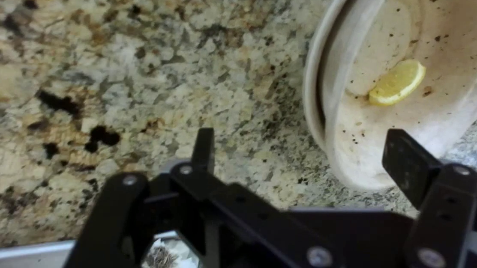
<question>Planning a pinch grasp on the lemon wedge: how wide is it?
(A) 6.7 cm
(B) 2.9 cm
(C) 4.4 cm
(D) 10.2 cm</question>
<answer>B</answer>
